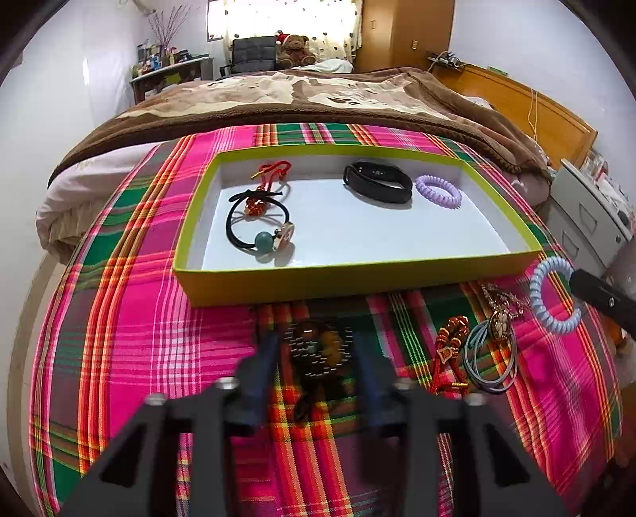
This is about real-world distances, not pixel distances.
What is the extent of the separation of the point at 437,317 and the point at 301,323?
87 mm

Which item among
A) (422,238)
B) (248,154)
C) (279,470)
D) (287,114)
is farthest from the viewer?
(287,114)

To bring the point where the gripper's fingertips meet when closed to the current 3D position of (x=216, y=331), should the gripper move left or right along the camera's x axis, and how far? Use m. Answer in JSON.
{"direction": "left", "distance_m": 0.054}

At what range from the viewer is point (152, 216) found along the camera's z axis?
188 mm

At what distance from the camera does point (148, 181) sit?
22.7 centimetres

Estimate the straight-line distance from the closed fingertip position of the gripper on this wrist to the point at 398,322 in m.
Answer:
0.051

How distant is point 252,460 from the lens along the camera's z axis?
8.7 centimetres

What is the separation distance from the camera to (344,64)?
168.6 cm

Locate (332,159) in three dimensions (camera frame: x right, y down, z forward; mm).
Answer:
(18, -112, 222)

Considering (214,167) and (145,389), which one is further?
(214,167)

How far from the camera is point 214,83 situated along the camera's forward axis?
1083mm

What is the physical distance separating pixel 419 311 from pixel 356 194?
0.121m

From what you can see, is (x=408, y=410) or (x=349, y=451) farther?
(x=349, y=451)

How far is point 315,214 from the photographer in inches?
7.47

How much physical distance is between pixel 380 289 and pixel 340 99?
36.05 inches

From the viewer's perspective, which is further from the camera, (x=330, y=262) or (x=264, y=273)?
(x=330, y=262)

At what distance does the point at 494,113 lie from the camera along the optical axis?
0.633 metres

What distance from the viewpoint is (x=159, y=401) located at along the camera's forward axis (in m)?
0.062

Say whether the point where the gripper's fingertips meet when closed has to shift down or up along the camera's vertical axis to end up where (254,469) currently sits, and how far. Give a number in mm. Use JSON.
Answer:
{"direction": "down", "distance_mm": 55}

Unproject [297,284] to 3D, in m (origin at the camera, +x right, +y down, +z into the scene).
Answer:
(-0.009, 0.006, 0.127)

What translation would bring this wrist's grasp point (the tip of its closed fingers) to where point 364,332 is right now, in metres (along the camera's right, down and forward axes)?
(0.029, -0.002, 0.002)

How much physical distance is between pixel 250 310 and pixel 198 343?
0.116 ft

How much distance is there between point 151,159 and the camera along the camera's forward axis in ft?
0.864

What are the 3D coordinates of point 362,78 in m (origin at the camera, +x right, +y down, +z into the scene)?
(0.335, -1.342, 1.266)

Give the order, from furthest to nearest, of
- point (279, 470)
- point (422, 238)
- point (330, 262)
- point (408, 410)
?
point (422, 238)
point (330, 262)
point (279, 470)
point (408, 410)

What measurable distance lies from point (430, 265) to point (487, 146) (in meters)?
0.644

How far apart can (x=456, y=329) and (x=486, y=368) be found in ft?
0.117
